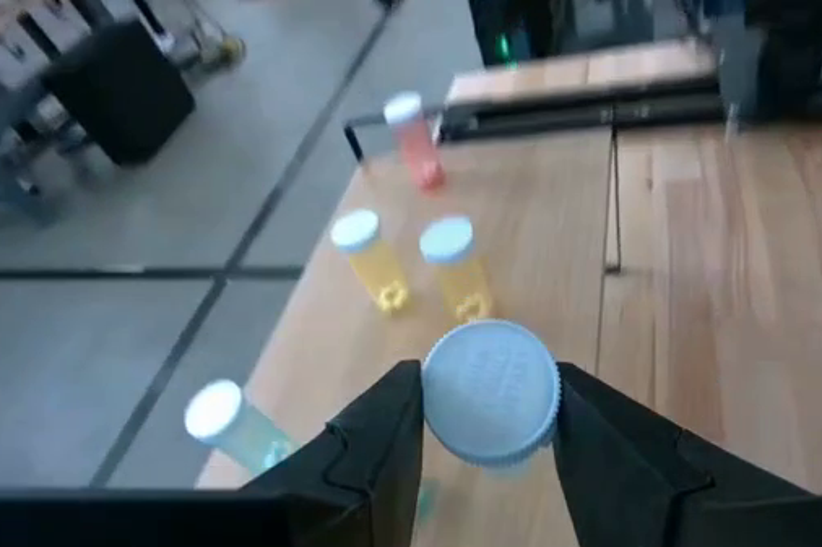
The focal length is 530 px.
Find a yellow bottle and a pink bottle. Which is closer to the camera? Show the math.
Yellow bottle: pixel (358, 242), depth ≈ 27.0 cm
Pink bottle: pixel (405, 119), depth ≈ 34.2 cm
Compare the depths: 27.0 < 34.2
Closer to the camera: yellow bottle
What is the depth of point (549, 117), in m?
0.62
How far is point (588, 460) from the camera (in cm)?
8.3
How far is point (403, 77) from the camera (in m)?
2.66
